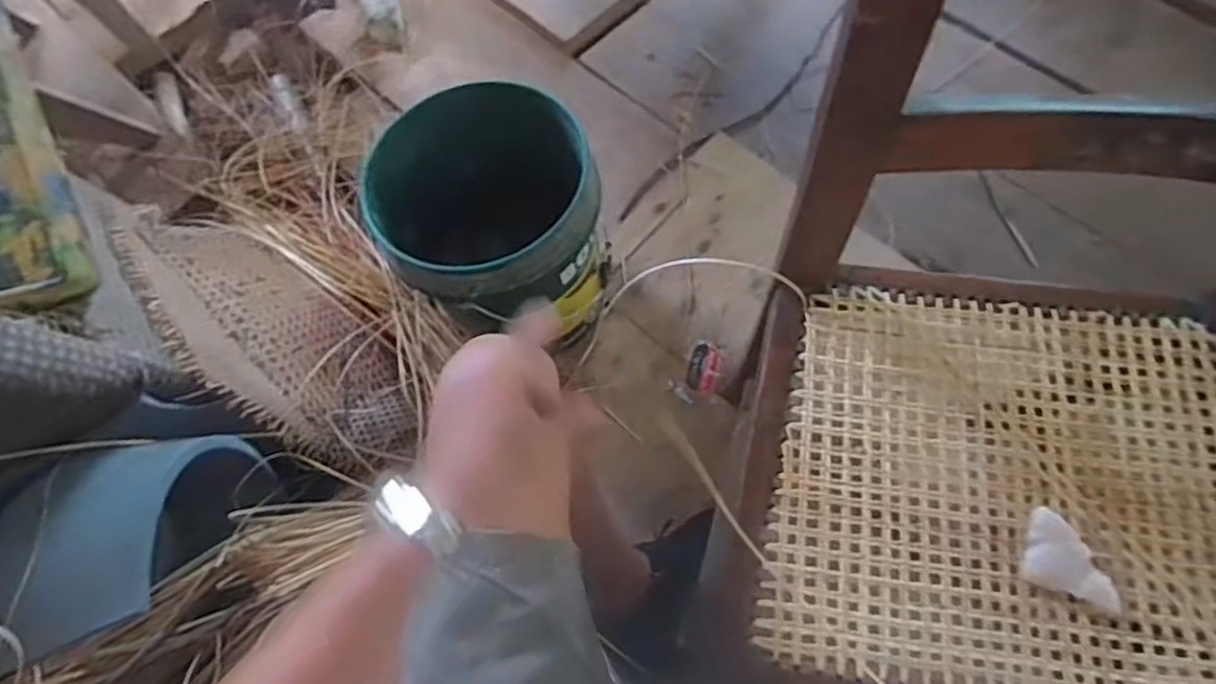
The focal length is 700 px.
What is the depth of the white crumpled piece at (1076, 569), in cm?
54.5
